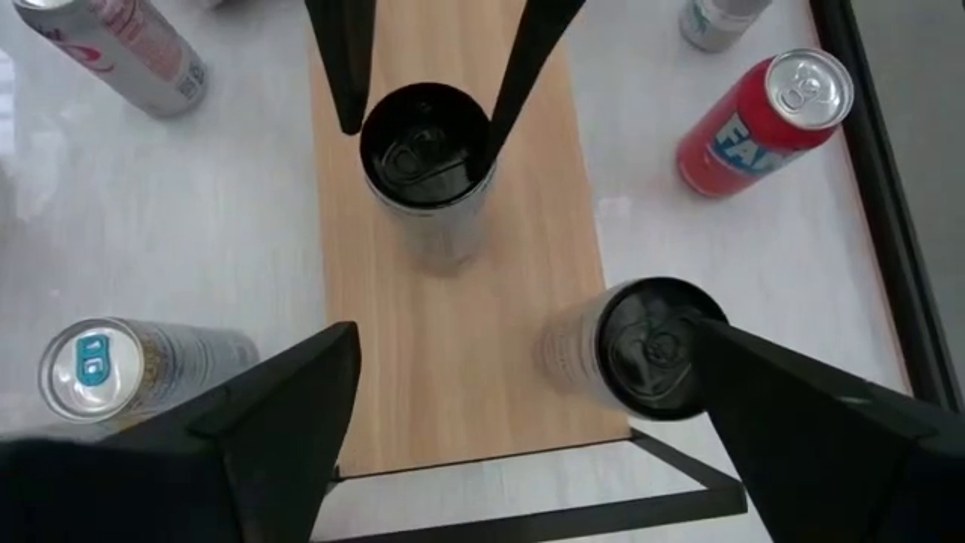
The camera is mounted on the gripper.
Operator: Which way sideways should the tall can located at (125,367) move so that it sits halfway across the photo horizontally?
Robot: right
Operator: Is the black lid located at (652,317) located left of the jaws in this frame? Answer yes or no.
Robot: no
